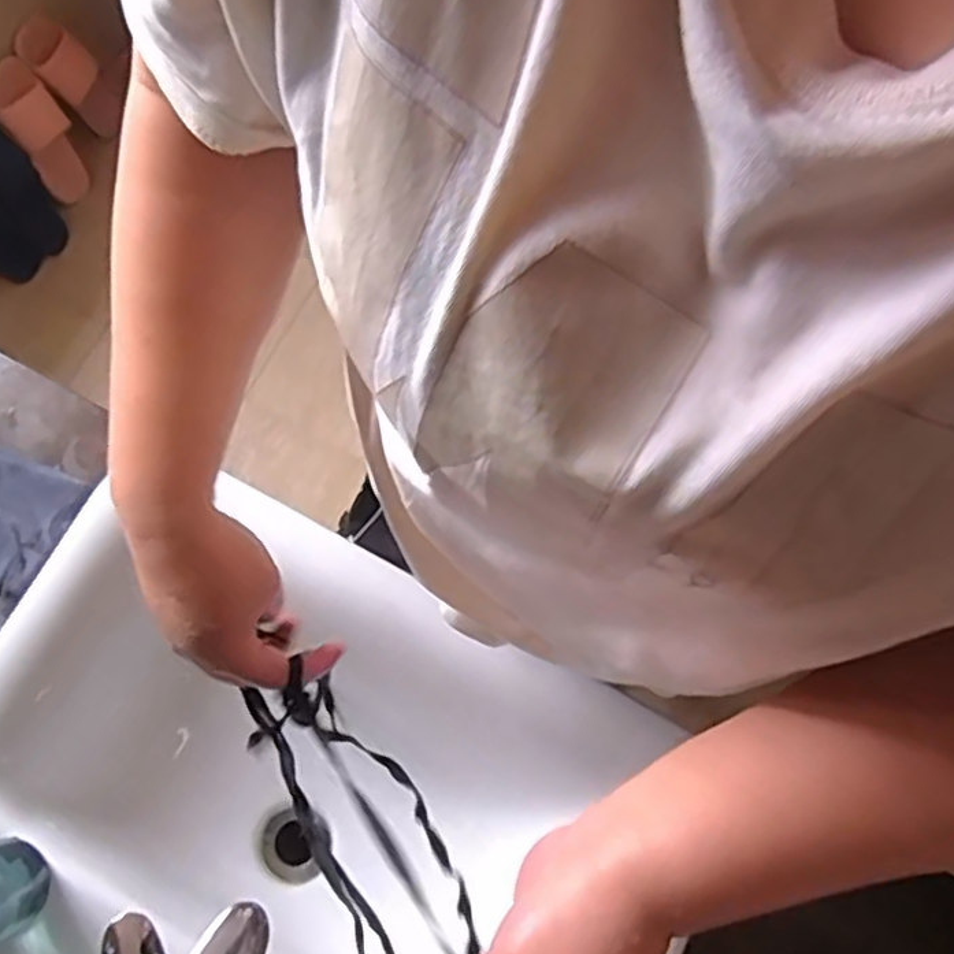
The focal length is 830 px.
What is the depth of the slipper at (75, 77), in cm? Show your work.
Opposite edges: (17, 30), (118, 130)
True size across the view: about 26.5 cm
Apparent size = sqrt((118 - 17)^2 + (130 - 30)^2) = 142 px
Depth = focal length * true size / apparent size = 830 * 26.5 / 142 = 154.9 cm
